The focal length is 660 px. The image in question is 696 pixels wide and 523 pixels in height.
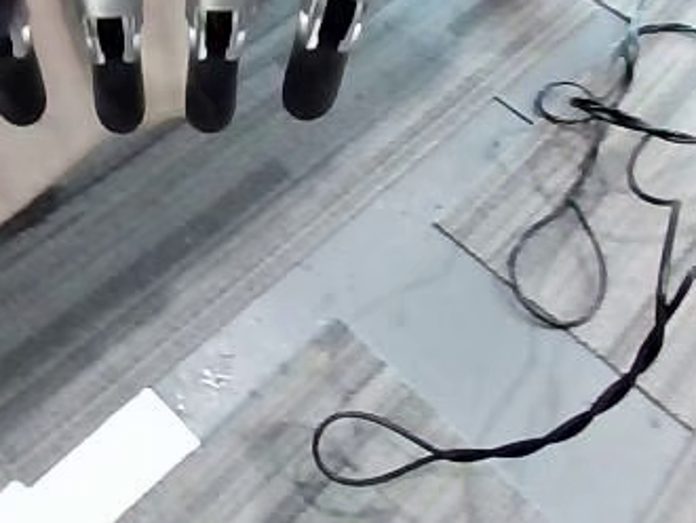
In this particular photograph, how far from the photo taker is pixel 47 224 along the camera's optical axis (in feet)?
2.193

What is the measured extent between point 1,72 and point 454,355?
0.610 metres

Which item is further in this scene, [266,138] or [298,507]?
[266,138]

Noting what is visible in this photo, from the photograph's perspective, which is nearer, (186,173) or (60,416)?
(60,416)

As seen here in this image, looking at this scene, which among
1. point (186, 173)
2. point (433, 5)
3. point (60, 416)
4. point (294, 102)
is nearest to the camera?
point (294, 102)

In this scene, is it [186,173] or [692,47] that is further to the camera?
[692,47]

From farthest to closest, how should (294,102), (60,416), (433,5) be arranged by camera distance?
1. (433,5)
2. (60,416)
3. (294,102)

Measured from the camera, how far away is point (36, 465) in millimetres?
573

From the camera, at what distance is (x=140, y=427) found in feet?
2.006

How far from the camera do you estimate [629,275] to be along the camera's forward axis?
820 mm

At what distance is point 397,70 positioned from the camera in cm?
87.4

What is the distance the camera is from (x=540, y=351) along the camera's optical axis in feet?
2.474

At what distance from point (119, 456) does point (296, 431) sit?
17.4 cm

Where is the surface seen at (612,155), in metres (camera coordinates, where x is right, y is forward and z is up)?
(0.309, 0.889, 0.129)

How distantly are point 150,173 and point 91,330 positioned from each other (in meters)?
0.198

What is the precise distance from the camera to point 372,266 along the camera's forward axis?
2.442ft

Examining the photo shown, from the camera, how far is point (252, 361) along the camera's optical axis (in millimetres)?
666

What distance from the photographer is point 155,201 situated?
0.713 m

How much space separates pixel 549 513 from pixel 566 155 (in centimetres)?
41.9

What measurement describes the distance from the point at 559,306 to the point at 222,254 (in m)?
0.369

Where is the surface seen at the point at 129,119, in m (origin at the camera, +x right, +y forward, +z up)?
(-0.076, 0.221, 0.050)

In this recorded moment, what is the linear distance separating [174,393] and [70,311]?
137 mm

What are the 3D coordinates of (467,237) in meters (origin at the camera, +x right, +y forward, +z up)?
(0.129, 0.791, 0.027)
